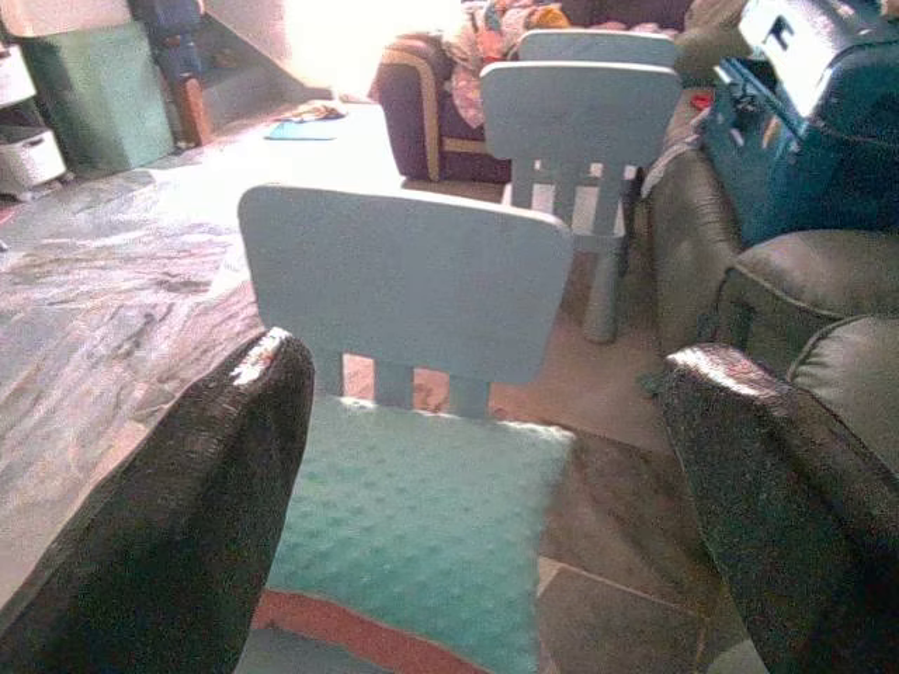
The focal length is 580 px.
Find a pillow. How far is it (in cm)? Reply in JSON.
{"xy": [416, 527], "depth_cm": 48.6}
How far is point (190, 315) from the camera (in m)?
1.552
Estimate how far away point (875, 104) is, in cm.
66.9
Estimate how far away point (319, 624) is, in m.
0.507
